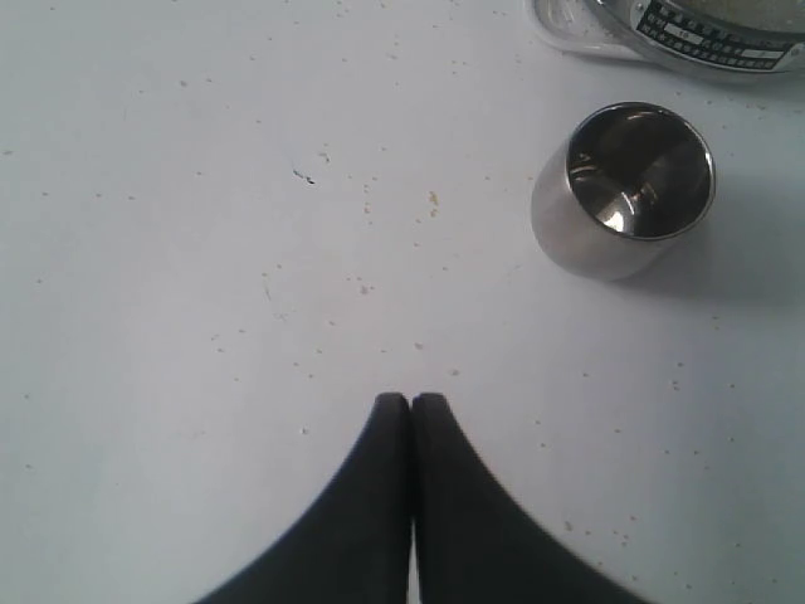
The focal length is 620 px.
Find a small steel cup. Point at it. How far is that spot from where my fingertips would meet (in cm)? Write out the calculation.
Where the fingertips would meet: at (409, 439), depth ≈ 12.0 cm
Small steel cup: at (627, 185), depth ≈ 33.0 cm
Forward = object depth - fingertip depth = 33.0 - 12.0 = 21.0 cm
Right of the fingertips ≈ 11.8 cm
Down from the fingertips ≈ -7.9 cm
Distance = √(forward² + right² + down²) = √(21.0² + 11.8² + (-7.9)²) = 25.4 cm
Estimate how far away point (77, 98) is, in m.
0.354
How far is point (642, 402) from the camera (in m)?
0.316
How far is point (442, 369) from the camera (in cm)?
31.8
